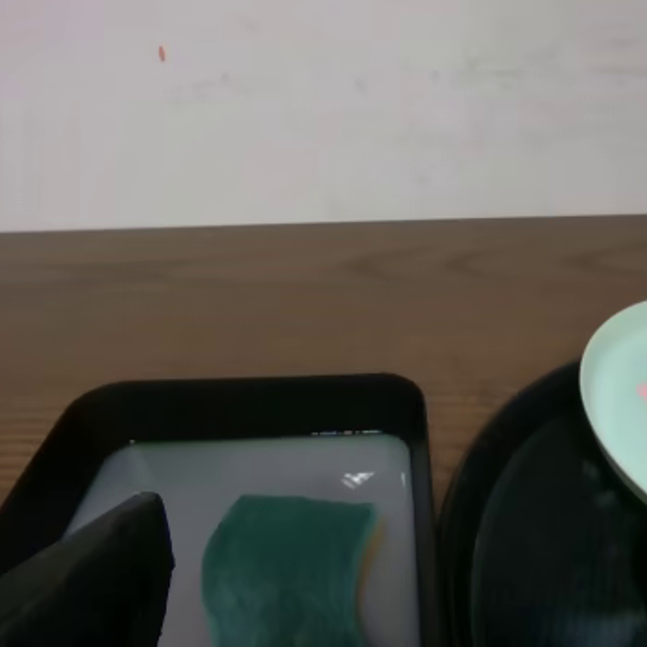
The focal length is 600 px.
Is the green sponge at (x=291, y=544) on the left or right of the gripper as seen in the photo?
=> left
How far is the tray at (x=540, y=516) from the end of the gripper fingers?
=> approximately 8.4 inches
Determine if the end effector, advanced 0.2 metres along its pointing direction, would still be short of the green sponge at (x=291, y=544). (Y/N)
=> N
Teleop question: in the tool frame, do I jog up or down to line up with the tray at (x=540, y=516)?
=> down
